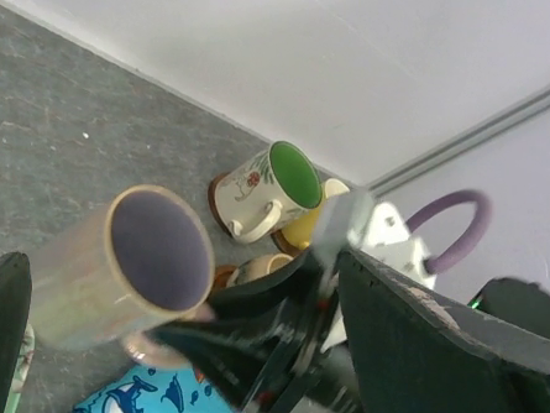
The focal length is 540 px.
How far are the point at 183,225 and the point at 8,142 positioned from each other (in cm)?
30.6

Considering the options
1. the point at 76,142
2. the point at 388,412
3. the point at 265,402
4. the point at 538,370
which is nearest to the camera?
the point at 538,370

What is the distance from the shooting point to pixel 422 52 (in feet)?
2.838

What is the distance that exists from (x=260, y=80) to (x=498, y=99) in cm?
42.7

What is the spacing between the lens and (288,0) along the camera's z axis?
29.06 inches

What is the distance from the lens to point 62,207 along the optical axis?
0.565 m

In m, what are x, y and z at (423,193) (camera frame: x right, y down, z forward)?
(0.282, -0.026, 1.101)

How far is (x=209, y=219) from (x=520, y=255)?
527 millimetres

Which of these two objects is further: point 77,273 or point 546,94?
point 546,94

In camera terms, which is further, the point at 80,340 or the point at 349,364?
the point at 80,340

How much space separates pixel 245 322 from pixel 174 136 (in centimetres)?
49.0

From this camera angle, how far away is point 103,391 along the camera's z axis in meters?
0.482

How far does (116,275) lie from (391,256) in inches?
5.78

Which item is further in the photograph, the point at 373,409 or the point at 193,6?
the point at 193,6

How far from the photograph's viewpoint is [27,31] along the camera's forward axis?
638mm

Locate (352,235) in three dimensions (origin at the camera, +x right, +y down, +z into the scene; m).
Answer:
(0.035, 0.014, 0.260)

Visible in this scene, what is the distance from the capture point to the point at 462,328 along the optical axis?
0.317ft

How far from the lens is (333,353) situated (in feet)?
0.983

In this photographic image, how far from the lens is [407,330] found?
0.108m

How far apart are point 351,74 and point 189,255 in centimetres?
59.2

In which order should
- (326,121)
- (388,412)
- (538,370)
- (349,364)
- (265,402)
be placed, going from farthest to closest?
(326,121) → (265,402) → (349,364) → (388,412) → (538,370)

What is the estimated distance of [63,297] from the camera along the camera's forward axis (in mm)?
323

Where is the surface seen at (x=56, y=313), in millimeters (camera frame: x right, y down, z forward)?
(-143, 70, 332)
